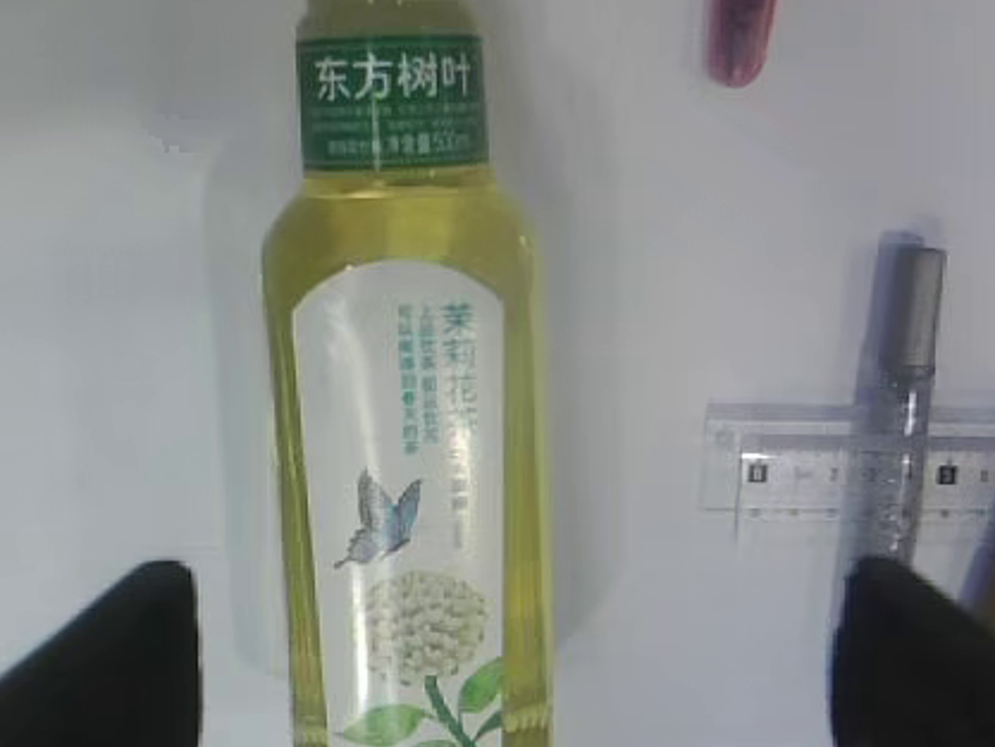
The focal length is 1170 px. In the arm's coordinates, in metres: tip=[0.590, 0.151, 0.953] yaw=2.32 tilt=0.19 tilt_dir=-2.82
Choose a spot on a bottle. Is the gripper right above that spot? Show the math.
Bottle: pixel (397, 263)
Spot straight below the gripper: (464, 370)
Gap right in the image ~ -0.014 m
Gap up in the image ~ 0.021 m
Image right, in the arm's axes = (cos(yaw), sin(yaw)) = (cos(2.32), sin(2.32)) = (-0.681, 0.732)
Image up, in the arm's axes = (-sin(yaw), cos(yaw)) = (-0.732, -0.681)
Move = gap right * image right + gap up * image up = -0.014 * (-0.681, 0.732) + 0.021 * (-0.732, -0.681) = (-0.006, -0.025) m
New position = tip + move = (0.590, 0.151) + (-0.006, -0.025) = (0.584, 0.126) m
Distance to move = sqrt((-0.006)**2 + (-0.025)**2) = 0.026 m
Lined up (within 0.02 m)? 0.026 >= 0.02, so no
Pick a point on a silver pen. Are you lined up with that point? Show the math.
Silver pen: pixel (891, 471)
Spot straight below the gripper: (464, 370)
Gap right in the image ~ 0.114 m
Gap up in the image ~ -0.042 m
Image right, in the arm's axes = (cos(yaw), sin(yaw)) = (cos(2.32), sin(2.32)) = (-0.681, 0.732)
Image up, in the arm's axes = (-sin(yaw), cos(yaw)) = (-0.732, -0.681)
Move = gap right * image right + gap up * image up = 0.114 * (-0.681, 0.732) + (-0.042) * (-0.732, -0.681) = (-0.047, 0.112) m
New position = tip + move = (0.590, 0.151) + (-0.047, 0.112) = (0.543, 0.263) m
Distance to move = sqrt((-0.047)**2 + 0.112**2) = 0.121 m
Lined up (within 0.02 m)? 0.121 >= 0.02, so no
